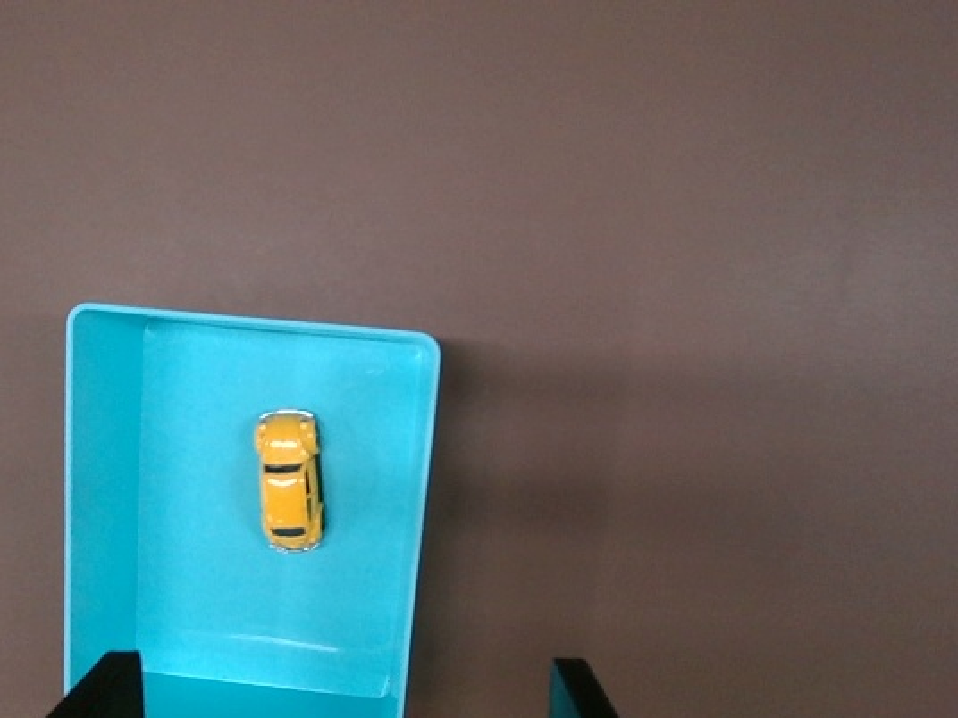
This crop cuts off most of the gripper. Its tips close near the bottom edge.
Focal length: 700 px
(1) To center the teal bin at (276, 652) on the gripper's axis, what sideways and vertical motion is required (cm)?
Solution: Left by 8.8cm, down by 15.7cm.
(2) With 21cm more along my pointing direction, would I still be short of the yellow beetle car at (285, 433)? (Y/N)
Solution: Y.
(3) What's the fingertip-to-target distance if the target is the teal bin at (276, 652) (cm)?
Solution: About 44.6cm.
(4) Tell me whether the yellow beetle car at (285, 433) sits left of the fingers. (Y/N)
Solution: Y.
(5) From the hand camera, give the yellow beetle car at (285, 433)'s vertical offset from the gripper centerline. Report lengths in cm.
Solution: Up by 3.3cm.
